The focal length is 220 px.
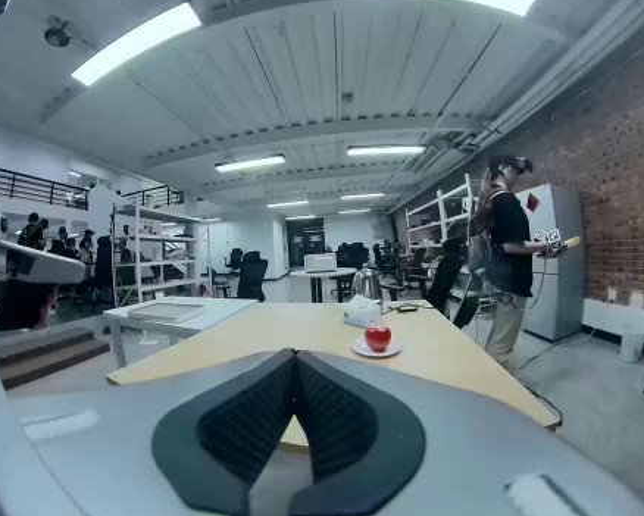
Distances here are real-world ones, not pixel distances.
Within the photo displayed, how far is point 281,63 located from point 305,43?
32.8 centimetres

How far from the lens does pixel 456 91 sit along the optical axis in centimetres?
214.9

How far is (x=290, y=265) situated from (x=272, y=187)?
211.1 centimetres

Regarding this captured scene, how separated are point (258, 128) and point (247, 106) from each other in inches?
20.50

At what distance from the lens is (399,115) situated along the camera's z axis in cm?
273.0

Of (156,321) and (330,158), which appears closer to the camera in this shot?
(156,321)

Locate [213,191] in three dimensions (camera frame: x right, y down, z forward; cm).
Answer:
(-247.0, -151.2, 459.4)

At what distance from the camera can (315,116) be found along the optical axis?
104.98 inches

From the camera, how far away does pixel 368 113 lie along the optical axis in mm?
2672

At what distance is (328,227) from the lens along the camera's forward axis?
5.77 m

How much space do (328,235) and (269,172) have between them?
220.8 centimetres

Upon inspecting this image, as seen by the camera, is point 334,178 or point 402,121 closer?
point 402,121

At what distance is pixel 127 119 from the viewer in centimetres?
187.5

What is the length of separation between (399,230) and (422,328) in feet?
15.81

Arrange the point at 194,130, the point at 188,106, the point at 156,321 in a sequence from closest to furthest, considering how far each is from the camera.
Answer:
1. the point at 156,321
2. the point at 188,106
3. the point at 194,130

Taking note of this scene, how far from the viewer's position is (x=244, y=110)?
232.5cm

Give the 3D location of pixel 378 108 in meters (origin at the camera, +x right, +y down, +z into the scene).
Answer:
(0.782, -1.943, 2.537)

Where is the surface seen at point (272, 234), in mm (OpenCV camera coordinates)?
(-1181, -564, 5218)

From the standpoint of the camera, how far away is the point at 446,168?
165.57 inches

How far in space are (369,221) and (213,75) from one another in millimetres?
4786

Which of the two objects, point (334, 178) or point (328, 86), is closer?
point (328, 86)

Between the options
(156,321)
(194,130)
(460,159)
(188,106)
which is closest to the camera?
(156,321)

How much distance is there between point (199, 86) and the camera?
1716 millimetres
